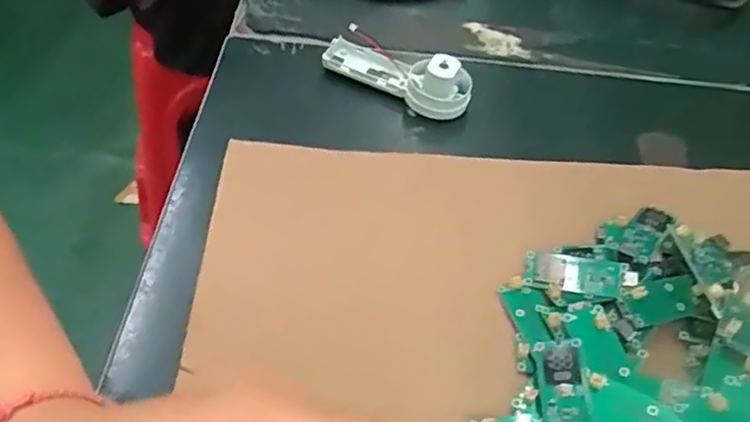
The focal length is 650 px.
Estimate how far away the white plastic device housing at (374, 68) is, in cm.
40.0
